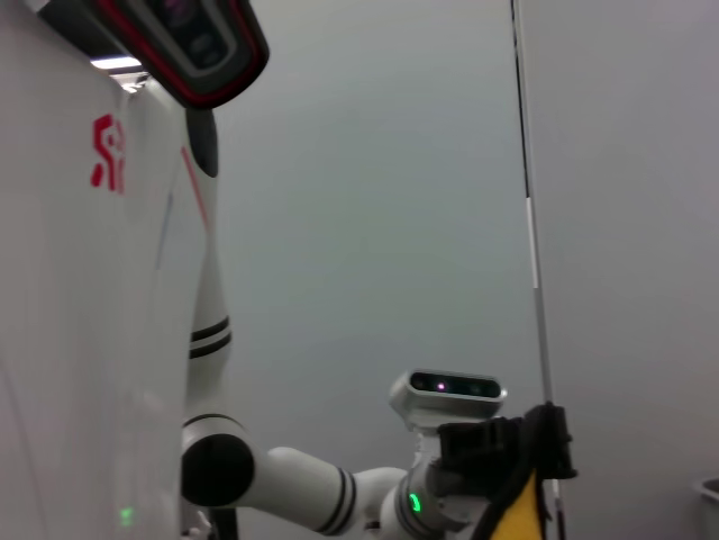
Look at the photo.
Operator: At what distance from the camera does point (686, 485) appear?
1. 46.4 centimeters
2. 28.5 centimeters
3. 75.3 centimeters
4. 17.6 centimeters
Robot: 3. 75.3 centimeters
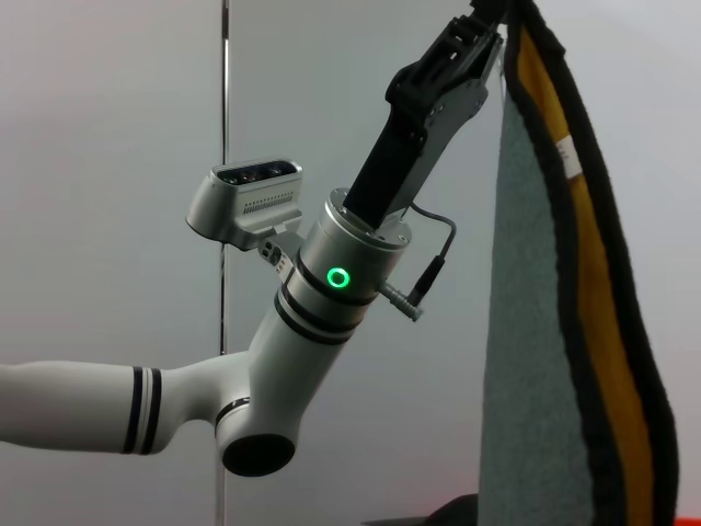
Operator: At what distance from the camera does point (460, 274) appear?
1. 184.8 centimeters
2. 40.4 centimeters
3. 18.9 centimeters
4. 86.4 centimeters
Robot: 4. 86.4 centimeters
